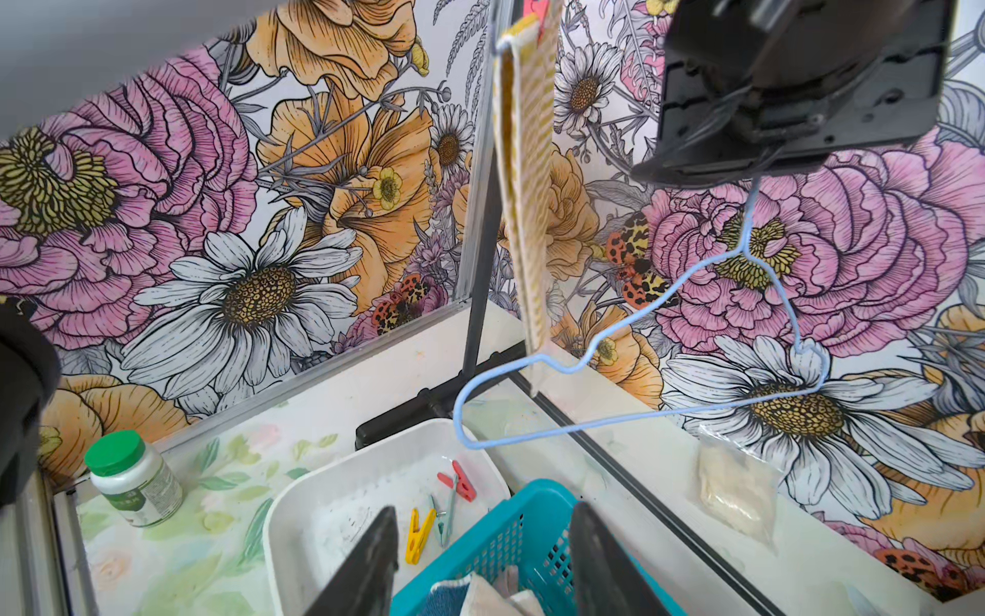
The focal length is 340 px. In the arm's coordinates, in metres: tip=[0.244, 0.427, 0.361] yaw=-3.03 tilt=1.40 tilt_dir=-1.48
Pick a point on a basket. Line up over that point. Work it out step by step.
Basket: at (521, 533)
Going straight down, the gripper lands: below the image
Offset right in the image ≈ 0.079 m
Offset up in the image ≈ 0.127 m
Image right, in the arm's axes = (cos(yaw), sin(yaw)) = (cos(-3.03), sin(-3.03)) = (-0.994, -0.111)
Image up, in the arm's axes = (-sin(yaw), cos(yaw)) = (0.111, -0.994)
Move = offset right · image right + offset up · image up = 0.079 · (-0.994, -0.111) + 0.127 · (0.111, -0.994) = (-0.064, -0.135) m
New position = tip + move = (0.244, 0.427) + (-0.064, -0.135) = (0.180, 0.292) m
Length of the move = √((-0.064)² + (-0.135)²) = 0.149 m
Lined up before the move (within 0.02 m)? 0.149 ≥ 0.02, so no
